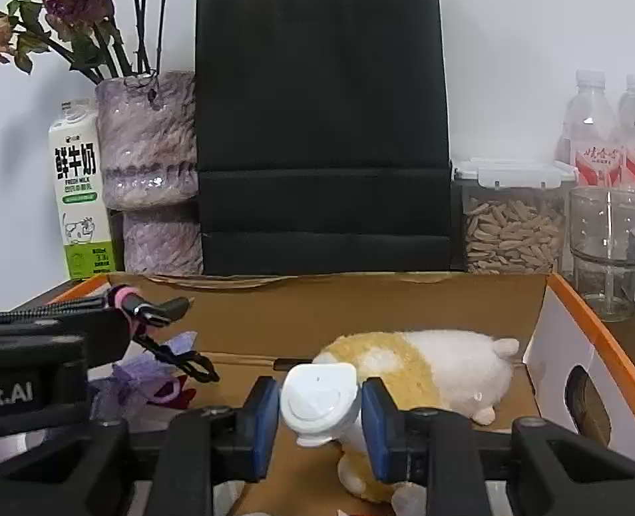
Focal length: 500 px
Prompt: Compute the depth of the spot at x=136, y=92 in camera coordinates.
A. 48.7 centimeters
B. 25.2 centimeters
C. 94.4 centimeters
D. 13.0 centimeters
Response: A

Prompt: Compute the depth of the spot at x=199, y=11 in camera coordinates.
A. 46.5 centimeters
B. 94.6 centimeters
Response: A

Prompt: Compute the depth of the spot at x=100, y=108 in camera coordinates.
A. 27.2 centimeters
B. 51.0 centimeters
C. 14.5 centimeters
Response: B

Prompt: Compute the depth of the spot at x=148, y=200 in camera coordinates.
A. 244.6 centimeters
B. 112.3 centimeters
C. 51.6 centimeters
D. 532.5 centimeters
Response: C

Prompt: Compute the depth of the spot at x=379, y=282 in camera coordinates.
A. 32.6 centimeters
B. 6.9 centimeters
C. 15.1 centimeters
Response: A

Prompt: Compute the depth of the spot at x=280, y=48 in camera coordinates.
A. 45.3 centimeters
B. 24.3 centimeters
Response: A

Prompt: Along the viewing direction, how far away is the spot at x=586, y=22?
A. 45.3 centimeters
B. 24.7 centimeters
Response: A

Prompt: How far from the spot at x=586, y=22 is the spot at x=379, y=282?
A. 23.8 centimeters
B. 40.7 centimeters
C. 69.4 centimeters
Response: B

